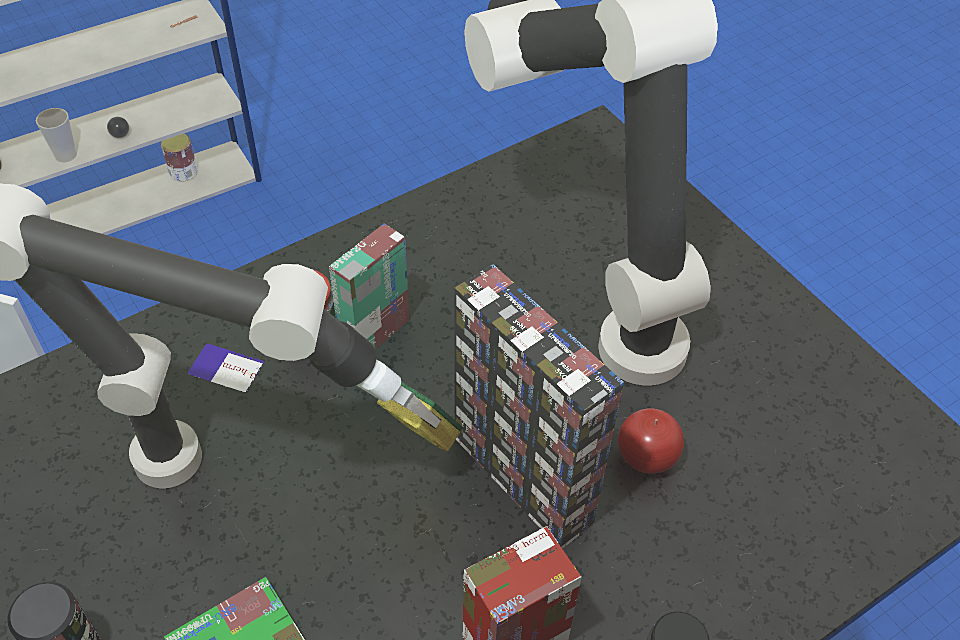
Operator: Please determine how far apart the sponge located at (416,422) and the box located at (372,285) are. (in feet)
Robot: 0.8
Operator: What's nearer the camera in this picture, the sponge located at (416,422) or the card located at (226,367)?
Robot: sponge
Operator: From this vantage point, how far off is the point at (238,255)? (in feet)
Robot: 8.8
Operator: How far is the point at (325,82) beyond the box located at (372,285) as seen from the camera? (in feet)
Robot: 5.7
Operator: Where along the depth axis is the point at (747,592), counting from the camera? (in feet)
Robot: 4.1
Operator: Need the closer of the point at (299,226) and the point at (166,390) to the camera.
Robot: point at (166,390)
Operator: Give me the depth of the point at (383,319). (in feet)
Robot: 4.7
